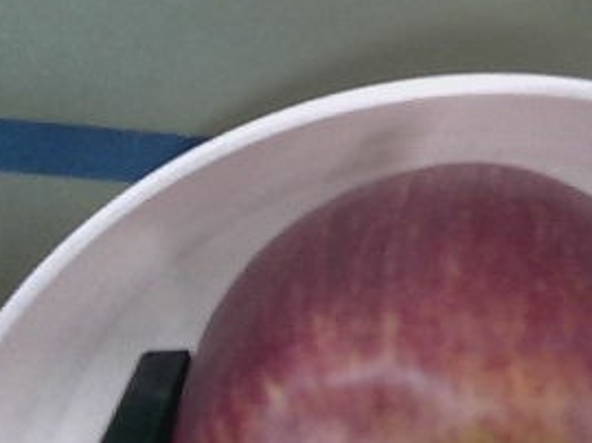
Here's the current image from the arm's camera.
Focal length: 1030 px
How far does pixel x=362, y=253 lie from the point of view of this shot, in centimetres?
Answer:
12.5 cm
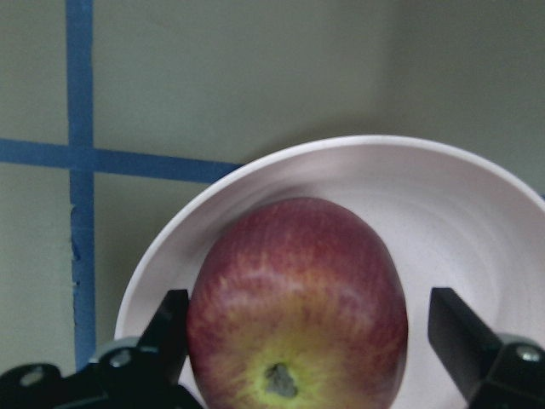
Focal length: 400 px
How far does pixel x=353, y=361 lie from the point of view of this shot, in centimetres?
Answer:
10.8 cm
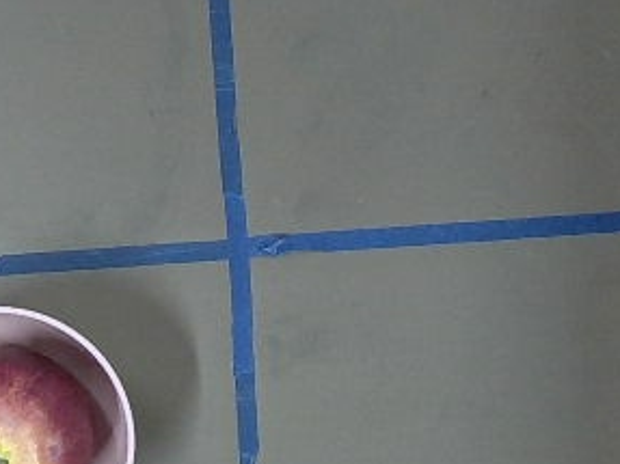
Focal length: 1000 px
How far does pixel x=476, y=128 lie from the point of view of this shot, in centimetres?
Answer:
49.6 cm
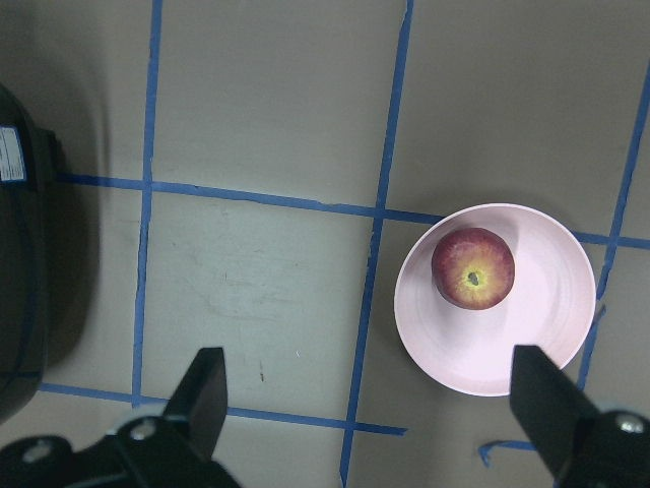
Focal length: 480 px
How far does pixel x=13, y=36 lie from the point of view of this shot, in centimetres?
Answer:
46.6 cm
